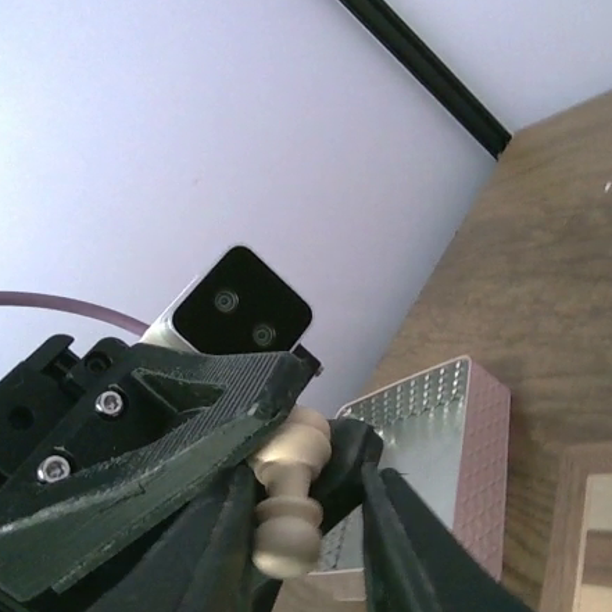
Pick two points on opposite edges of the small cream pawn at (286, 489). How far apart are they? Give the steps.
True span ~ 2.8 cm
Opposite edges: (277, 577), (296, 407)
Span in the image = sqrt((296 - 277)**2 + (577 - 407)**2) = 171 px
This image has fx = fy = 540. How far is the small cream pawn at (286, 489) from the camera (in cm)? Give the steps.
Distance = focal length * true span / span in the image = 540 * 2.8 / 171 = 8.8 cm
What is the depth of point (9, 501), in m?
0.12
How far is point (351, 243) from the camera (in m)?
0.73
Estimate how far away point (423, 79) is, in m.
0.77
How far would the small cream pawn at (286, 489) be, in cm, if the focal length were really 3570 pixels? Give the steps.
Distance = focal length * true span / span in the image = 3570 * 2.8 / 171 = 58.5 cm
